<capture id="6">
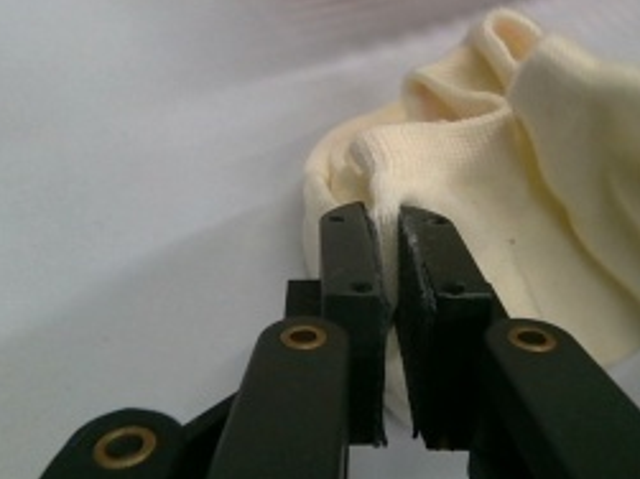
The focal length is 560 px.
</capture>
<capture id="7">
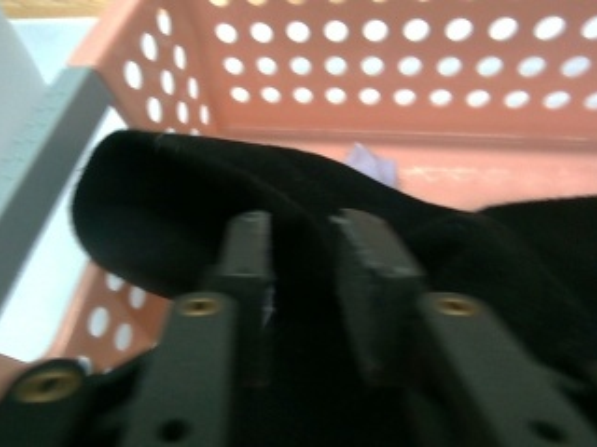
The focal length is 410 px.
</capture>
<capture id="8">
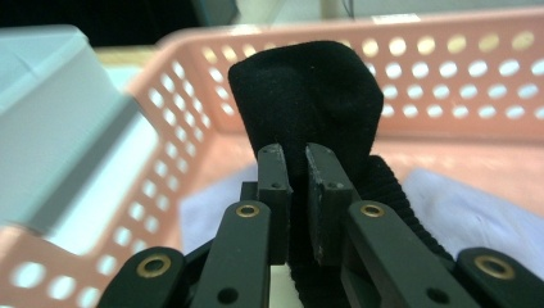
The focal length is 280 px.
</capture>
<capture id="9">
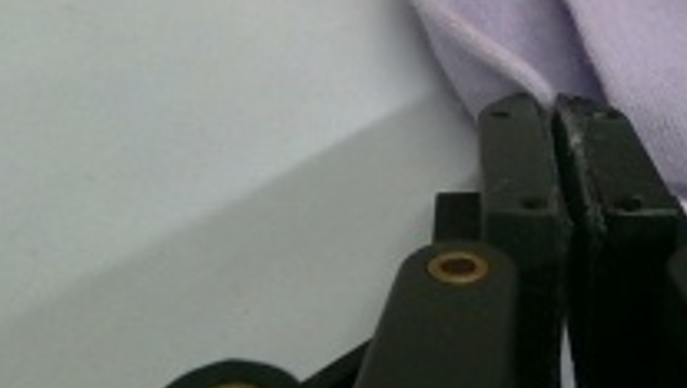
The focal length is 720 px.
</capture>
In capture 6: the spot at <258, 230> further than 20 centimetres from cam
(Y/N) N
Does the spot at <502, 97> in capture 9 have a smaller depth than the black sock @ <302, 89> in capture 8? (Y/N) Y
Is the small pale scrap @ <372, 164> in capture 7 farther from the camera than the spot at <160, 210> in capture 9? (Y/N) Y
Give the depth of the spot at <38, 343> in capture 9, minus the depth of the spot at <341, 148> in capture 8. -3.7 centimetres
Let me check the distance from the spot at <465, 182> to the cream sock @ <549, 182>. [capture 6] 1.6 centimetres
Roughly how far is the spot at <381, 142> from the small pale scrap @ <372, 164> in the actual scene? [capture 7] 2.7 centimetres
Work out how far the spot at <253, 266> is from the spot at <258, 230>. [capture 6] 1.0 centimetres
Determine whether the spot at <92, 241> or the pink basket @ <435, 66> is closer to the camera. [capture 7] The spot at <92, 241>
